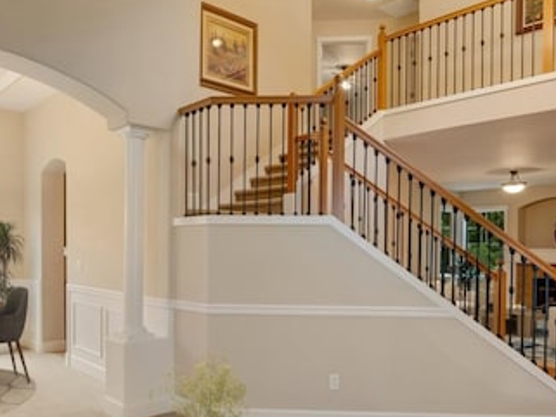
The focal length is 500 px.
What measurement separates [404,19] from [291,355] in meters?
6.80

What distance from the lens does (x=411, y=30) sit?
6156mm

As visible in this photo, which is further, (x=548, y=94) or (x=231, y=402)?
(x=548, y=94)

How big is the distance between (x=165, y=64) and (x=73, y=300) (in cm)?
309

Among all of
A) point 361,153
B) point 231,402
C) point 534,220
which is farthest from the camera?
point 534,220

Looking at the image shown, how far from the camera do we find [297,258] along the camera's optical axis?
3992mm

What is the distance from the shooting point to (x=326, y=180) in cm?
406

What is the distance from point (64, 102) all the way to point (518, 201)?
963 centimetres

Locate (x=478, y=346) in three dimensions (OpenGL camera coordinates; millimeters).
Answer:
(1541, -1090, -3955)

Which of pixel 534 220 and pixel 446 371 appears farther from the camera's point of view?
pixel 534 220

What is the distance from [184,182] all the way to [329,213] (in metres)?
1.34

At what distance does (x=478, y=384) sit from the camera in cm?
393

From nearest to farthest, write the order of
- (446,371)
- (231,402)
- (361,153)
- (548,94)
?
(231,402), (446,371), (548,94), (361,153)

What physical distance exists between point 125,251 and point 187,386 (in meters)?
2.66

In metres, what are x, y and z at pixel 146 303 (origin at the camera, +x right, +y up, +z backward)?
(-1.24, -0.90, -4.49)

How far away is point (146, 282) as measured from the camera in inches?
178

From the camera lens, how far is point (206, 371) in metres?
1.80

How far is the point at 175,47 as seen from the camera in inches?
176

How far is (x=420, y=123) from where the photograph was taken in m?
5.93

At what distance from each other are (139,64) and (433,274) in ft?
10.2

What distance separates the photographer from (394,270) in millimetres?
3969

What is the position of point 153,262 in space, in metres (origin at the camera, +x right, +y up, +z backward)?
(-1.17, -0.51, -4.48)

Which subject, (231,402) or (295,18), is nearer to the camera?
(231,402)
